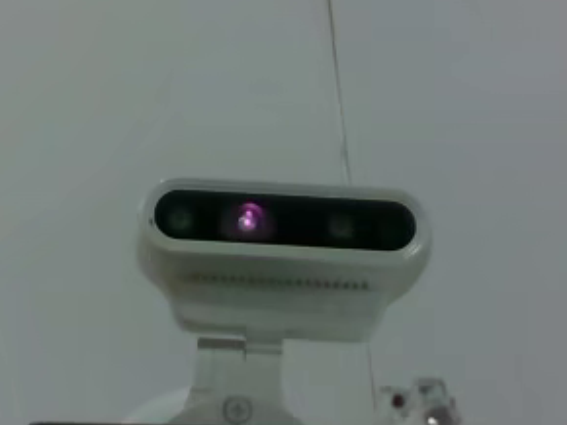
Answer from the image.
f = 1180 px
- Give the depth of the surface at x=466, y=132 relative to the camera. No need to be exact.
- 80 cm.
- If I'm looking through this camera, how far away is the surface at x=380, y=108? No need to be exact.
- 80 cm.
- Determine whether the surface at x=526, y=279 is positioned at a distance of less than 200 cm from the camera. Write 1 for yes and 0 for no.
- 1
